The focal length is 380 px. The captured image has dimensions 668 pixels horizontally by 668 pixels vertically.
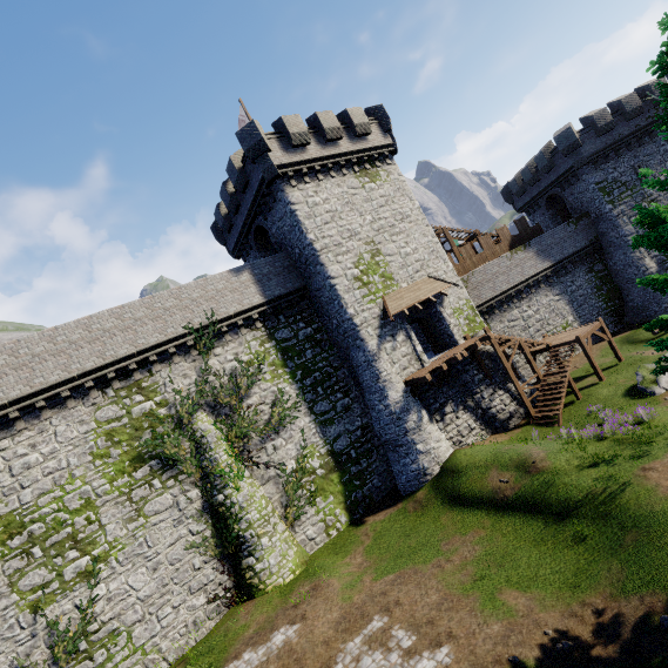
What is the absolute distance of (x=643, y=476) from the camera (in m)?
12.9

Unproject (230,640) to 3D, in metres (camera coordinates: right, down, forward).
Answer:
(-4.35, 12.84, 15.20)

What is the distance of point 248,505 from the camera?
1828cm

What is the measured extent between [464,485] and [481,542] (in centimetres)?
362

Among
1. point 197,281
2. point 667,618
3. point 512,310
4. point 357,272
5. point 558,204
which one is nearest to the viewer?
point 667,618

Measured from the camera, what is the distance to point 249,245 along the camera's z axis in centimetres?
2808

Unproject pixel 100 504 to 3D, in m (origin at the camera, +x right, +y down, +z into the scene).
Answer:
(-10.62, 7.73, 16.58)

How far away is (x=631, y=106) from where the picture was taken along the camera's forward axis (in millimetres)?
30762

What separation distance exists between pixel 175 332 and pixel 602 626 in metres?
19.8

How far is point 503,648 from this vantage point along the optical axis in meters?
10.1

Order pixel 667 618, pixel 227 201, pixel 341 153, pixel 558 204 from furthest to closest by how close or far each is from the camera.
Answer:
pixel 558 204 → pixel 227 201 → pixel 341 153 → pixel 667 618

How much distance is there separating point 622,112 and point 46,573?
47.4 m

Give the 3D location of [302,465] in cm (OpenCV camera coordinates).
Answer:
(-180, 736, 2073)

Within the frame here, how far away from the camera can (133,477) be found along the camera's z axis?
17415 mm

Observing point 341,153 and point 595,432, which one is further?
point 341,153

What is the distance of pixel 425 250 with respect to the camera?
25.9m

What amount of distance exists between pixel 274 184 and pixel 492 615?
22.4 metres

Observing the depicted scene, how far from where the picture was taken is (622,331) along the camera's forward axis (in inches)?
1238

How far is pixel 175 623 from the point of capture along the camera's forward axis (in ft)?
54.1

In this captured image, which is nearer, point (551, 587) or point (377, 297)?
point (551, 587)

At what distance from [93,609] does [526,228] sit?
37.6 m

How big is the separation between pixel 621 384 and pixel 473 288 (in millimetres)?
11427

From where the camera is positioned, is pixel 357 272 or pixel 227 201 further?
pixel 227 201
